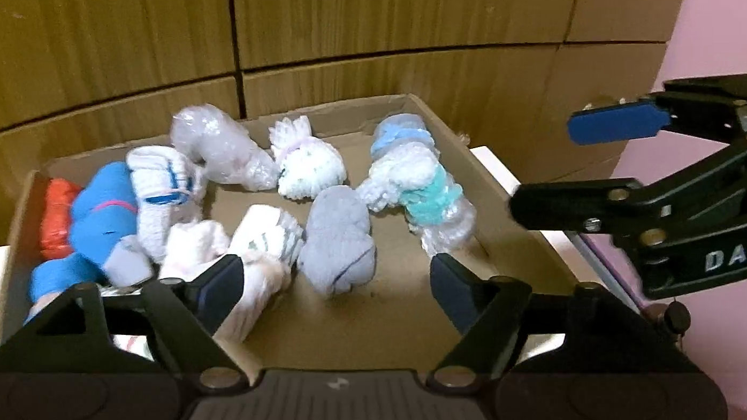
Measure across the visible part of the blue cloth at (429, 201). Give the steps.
Physical size ≈ 3.4 cm
Opposite edges: (409, 216), (454, 183)
Size in the image = √((454 − 409)² + (216 − 183)²) = 56 px
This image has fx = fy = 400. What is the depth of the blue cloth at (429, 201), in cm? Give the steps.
Distance from the camera = focal length × physical size / size in the image = 400 × 3.4 / 56 = 24.3 cm
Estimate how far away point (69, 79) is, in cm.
21.3
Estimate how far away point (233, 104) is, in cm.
27.5
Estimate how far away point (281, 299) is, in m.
0.206
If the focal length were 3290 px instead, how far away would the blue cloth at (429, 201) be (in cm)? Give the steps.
Distance from the camera = focal length × physical size / size in the image = 3290 × 3.4 / 56 = 199.8 cm
